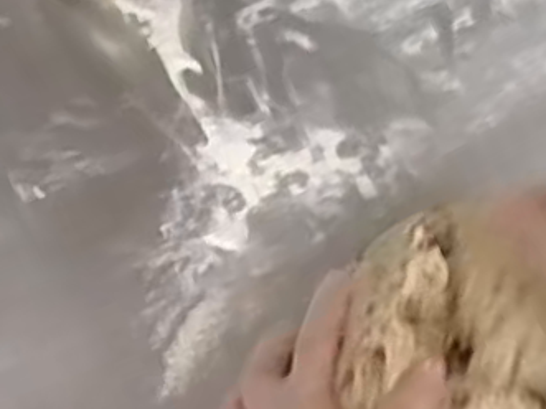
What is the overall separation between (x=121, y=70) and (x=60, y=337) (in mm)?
194

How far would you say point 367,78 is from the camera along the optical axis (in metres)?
0.598

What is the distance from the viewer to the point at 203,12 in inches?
24.06

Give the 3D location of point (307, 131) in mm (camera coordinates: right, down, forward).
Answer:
(20, -42, 594)

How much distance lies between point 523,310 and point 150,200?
220 millimetres

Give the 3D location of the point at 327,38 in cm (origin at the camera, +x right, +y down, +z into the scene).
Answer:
(3.1, -9.6, 60.2)

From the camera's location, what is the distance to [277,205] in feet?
1.903

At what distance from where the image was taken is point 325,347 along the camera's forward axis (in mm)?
483

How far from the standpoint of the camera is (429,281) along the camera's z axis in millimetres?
484

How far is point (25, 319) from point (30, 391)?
0.131 feet

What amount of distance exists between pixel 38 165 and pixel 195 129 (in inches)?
3.61

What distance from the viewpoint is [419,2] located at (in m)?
0.613

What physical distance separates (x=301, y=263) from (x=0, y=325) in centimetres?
16.9

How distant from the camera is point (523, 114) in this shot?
60.4cm

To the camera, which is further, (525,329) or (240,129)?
(240,129)

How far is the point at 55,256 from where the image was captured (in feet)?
1.860

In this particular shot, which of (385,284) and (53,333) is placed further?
(53,333)

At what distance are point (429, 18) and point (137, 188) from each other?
0.197 metres

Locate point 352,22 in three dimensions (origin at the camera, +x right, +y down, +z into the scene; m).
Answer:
(0.046, -0.106, 0.605)

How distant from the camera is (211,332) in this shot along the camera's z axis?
22.09 inches

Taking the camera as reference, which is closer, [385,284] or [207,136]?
[385,284]
